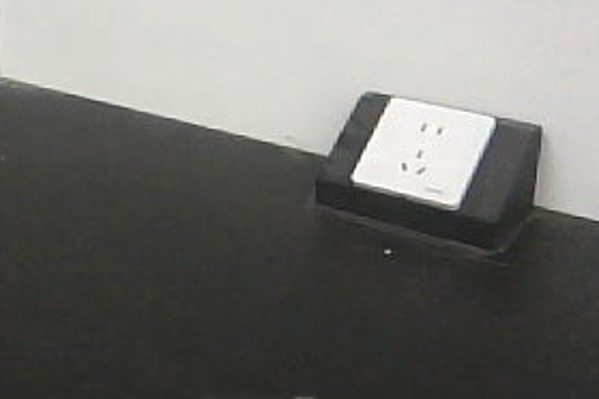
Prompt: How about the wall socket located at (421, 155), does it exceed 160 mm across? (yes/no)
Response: No.

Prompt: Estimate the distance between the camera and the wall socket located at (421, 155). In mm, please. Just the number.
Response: 811

